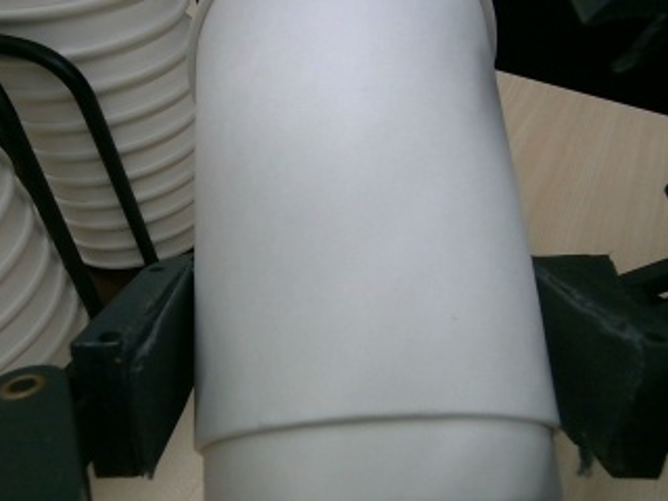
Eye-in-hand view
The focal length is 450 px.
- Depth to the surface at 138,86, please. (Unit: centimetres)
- 16.2 cm
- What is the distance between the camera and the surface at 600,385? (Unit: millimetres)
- 72 mm
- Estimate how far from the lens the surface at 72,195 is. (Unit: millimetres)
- 180 mm
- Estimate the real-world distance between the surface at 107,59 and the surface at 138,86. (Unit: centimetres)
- 1.4 cm
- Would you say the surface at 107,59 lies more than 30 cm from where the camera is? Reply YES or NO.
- NO
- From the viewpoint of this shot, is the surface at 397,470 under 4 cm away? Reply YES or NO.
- NO
